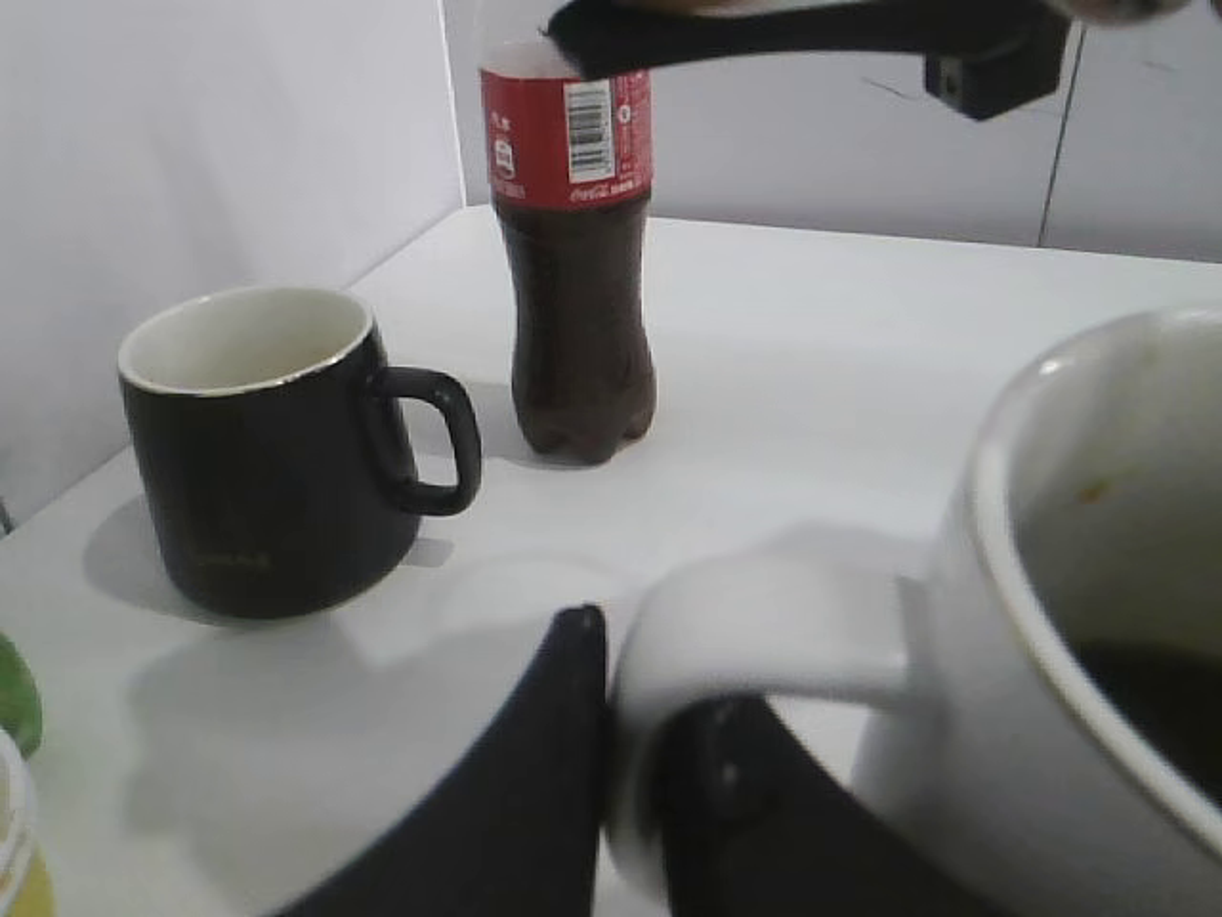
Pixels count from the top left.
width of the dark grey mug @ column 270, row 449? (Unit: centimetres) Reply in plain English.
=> To fit around the dark grey mug @ column 270, row 449, the fingers should spread 10.7 cm.
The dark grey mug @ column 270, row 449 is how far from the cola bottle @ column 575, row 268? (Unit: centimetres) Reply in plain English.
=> The estimated distance from the dark grey mug @ column 270, row 449 to the cola bottle @ column 575, row 268 is 13.0 cm.
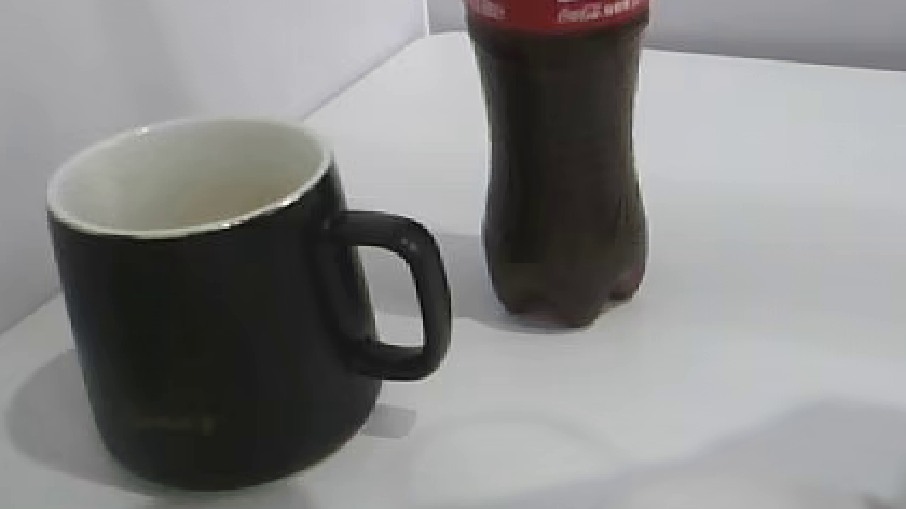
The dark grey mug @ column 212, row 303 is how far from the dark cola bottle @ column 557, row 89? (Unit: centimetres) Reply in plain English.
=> The estimated distance from the dark grey mug @ column 212, row 303 to the dark cola bottle @ column 557, row 89 is 13.0 cm.
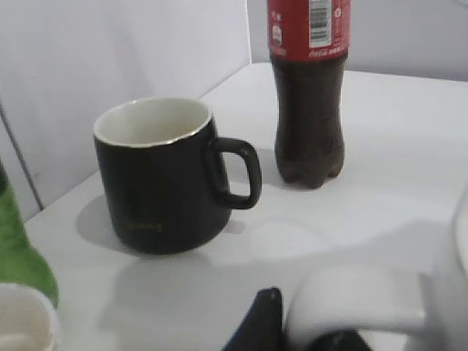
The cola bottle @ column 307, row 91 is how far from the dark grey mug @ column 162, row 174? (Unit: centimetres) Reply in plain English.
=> The estimated distance from the cola bottle @ column 307, row 91 to the dark grey mug @ column 162, row 174 is 12.9 cm.
